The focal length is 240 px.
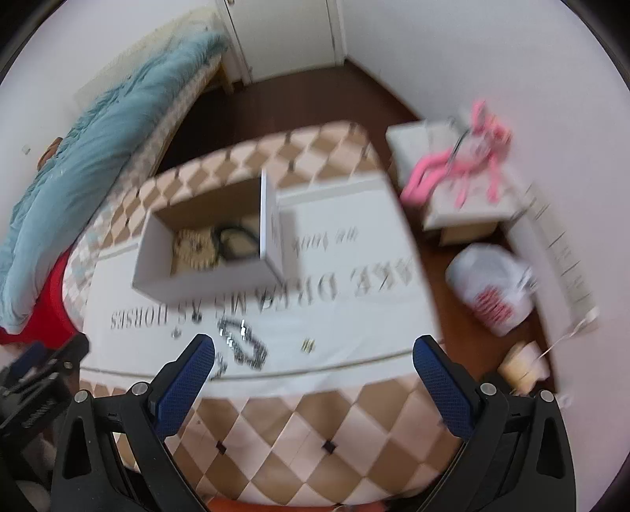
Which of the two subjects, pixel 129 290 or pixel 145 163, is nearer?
pixel 129 290

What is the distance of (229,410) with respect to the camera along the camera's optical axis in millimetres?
222

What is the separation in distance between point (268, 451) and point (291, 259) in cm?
22.4

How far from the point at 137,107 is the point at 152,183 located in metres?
0.372

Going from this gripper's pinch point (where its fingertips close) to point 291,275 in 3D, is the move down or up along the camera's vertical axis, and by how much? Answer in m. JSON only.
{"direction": "up", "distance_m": 0.027}

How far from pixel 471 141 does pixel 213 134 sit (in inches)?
57.01

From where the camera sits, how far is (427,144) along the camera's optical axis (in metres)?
0.684

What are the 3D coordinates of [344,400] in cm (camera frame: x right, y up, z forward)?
(3.1, -13.1, 21.4)

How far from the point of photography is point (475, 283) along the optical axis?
1.798 ft

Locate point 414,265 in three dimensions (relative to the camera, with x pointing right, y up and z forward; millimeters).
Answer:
(118, 3, 265)

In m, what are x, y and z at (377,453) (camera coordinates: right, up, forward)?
(0.063, -0.183, 0.183)

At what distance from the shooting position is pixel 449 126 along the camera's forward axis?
2.226 ft

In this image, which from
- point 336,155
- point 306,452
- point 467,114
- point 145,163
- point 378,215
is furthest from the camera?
point 467,114

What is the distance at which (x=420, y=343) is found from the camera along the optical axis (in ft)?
0.322

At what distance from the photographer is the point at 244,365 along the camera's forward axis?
0.244m

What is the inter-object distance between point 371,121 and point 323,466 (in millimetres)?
1415

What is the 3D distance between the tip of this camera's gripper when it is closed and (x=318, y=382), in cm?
12.5

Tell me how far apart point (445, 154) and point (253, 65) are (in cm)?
192.7

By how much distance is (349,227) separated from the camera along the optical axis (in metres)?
0.301

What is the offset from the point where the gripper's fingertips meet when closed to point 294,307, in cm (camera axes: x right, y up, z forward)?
(-2.2, -0.7, 13.6)

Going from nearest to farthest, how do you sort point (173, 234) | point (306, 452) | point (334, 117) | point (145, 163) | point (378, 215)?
1. point (306, 452)
2. point (378, 215)
3. point (173, 234)
4. point (145, 163)
5. point (334, 117)

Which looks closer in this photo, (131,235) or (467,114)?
(131,235)

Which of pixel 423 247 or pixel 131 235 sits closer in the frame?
pixel 131 235

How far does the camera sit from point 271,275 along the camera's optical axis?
0.252 meters

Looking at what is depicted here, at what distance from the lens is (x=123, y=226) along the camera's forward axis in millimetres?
392

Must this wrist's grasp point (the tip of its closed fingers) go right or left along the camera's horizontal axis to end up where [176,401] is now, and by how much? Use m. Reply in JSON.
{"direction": "left", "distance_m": 0.050}

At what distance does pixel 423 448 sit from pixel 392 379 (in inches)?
3.39
